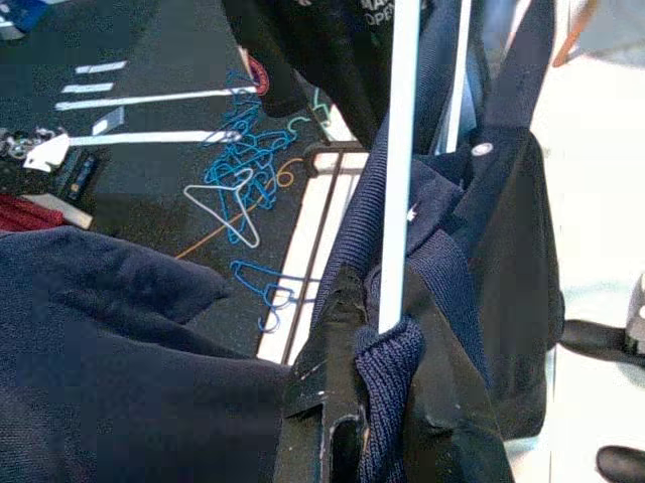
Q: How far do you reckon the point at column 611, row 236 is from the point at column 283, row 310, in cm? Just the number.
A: 74.3
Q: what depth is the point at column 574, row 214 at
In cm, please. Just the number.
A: 89.5
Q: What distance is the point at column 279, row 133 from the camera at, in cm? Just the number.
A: 122.3
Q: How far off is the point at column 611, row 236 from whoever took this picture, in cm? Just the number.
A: 85.2
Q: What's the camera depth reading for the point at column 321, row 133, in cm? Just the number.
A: 100.7
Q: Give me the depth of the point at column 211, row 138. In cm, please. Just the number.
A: 131.1
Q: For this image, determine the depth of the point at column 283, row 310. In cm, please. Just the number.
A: 98.7
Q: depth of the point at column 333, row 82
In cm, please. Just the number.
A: 66.9
